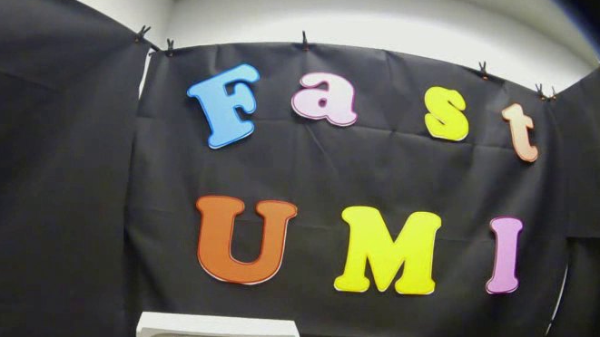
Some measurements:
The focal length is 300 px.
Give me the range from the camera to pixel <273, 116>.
~93.3 centimeters

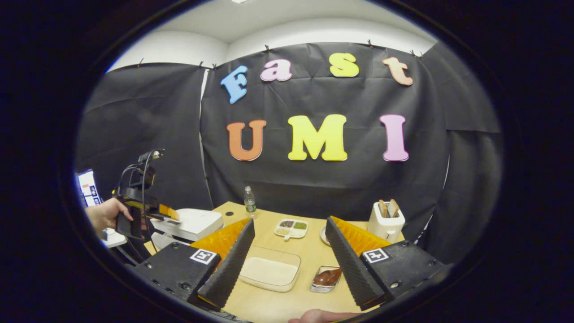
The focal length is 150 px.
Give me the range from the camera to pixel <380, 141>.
~70.9 centimeters

